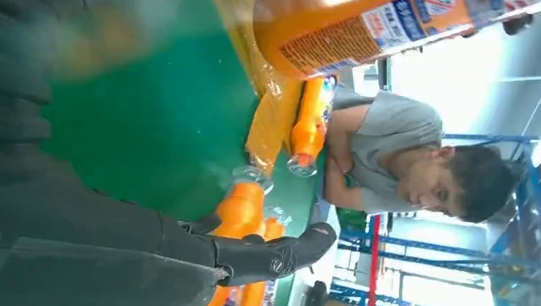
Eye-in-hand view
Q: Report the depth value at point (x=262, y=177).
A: 0.455 metres
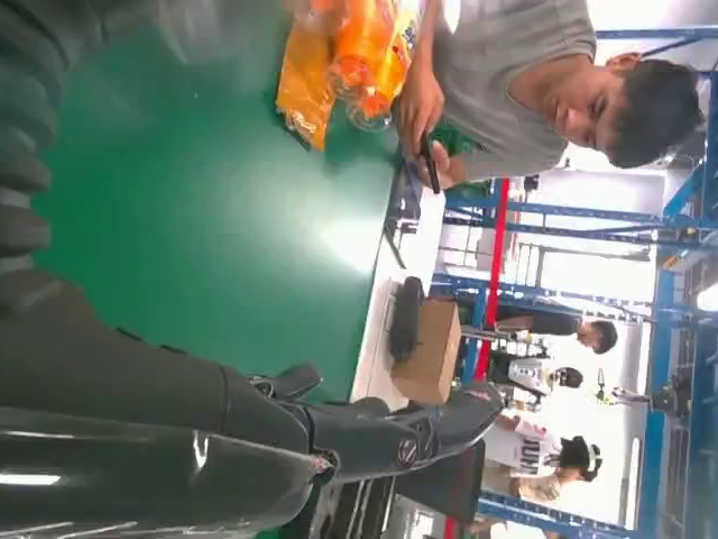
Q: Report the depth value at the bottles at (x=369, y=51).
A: 0.559 metres
